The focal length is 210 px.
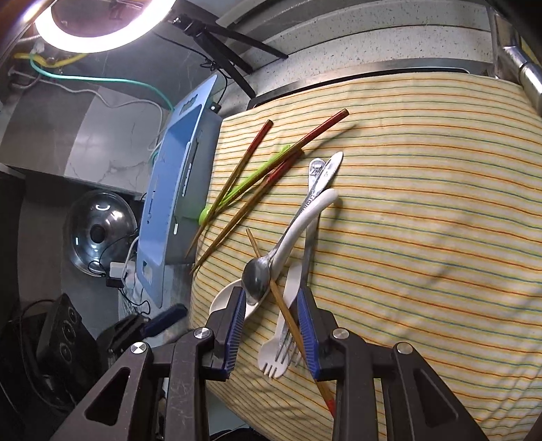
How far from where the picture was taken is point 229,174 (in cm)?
27.5

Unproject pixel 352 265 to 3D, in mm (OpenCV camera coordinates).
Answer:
(60, 33, 148)

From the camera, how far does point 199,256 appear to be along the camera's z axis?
0.953 feet

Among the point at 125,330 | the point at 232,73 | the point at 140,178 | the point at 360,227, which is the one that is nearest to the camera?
the point at 360,227

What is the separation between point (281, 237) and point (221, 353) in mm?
125

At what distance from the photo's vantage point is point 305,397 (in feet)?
0.45

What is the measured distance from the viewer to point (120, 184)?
51.7 centimetres

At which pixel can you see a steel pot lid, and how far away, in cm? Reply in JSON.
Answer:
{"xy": [99, 232], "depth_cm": 54.7}

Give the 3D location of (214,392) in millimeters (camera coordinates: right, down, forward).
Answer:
(-80, 237, 221)

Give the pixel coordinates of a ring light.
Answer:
[96, 33]

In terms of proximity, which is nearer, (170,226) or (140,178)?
(170,226)

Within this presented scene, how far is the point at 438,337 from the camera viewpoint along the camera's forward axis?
9.0 cm

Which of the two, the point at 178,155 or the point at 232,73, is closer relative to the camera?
the point at 232,73

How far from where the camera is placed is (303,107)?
212mm

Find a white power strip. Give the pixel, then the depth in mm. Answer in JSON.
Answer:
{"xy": [119, 271], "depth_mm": 530}

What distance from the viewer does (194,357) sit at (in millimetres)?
59

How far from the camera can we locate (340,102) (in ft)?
0.59

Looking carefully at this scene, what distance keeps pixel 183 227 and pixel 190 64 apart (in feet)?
1.28

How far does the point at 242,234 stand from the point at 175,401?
201 millimetres

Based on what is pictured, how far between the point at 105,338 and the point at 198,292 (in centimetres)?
14.4
